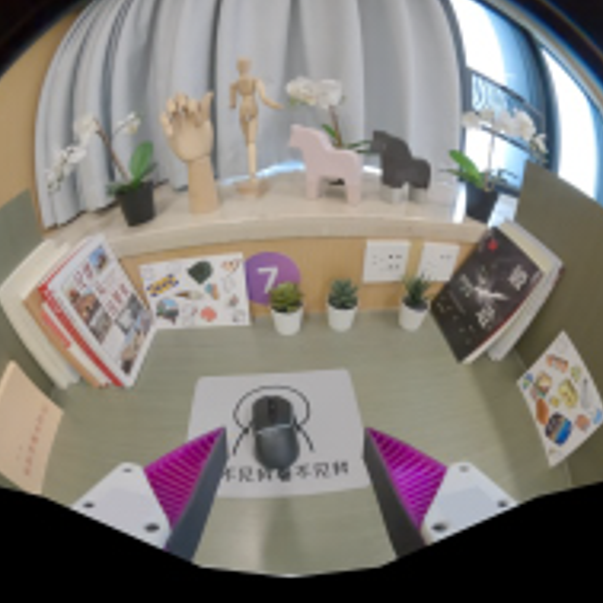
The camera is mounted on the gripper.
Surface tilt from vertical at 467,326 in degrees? About 26°.
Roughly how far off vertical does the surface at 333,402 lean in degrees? About 89°.
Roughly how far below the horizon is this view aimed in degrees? About 38°.
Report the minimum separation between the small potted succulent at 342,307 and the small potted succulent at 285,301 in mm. About 48 millimeters.
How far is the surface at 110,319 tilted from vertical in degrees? About 13°.
